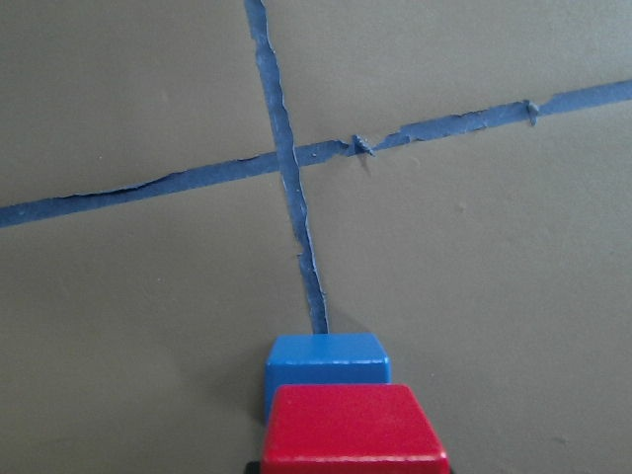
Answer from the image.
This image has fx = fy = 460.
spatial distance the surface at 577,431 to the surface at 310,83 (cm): 22.0
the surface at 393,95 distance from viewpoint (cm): 23.1
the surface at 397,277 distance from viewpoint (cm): 23.0
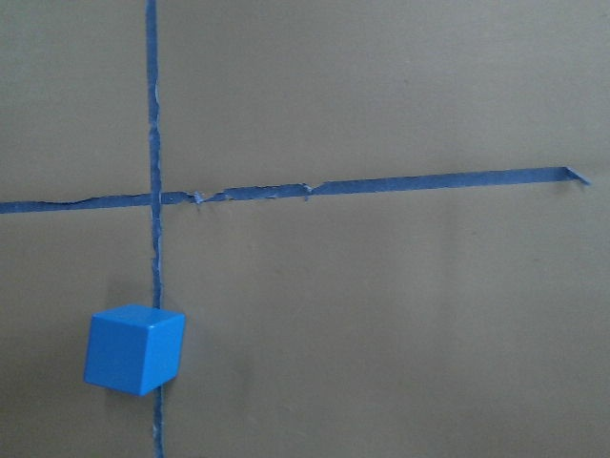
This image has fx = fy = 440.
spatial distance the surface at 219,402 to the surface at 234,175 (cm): 17.8
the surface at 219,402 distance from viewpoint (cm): 34.4
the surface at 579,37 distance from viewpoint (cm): 30.2
